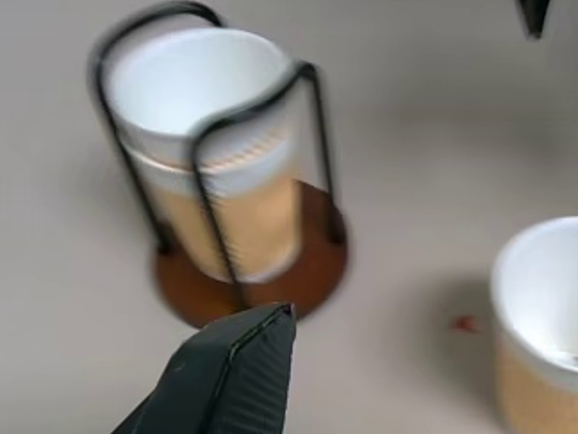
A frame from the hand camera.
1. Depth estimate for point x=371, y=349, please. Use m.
About 0.326 m from the camera.
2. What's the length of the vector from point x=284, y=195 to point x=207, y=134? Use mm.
~63 mm
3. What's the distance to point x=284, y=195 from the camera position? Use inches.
The depth is 12.5 in.
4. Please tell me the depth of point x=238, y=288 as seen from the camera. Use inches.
It's 12.6 in away.
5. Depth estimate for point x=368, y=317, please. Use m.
About 0.339 m from the camera.
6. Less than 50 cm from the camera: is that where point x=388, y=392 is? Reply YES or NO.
YES
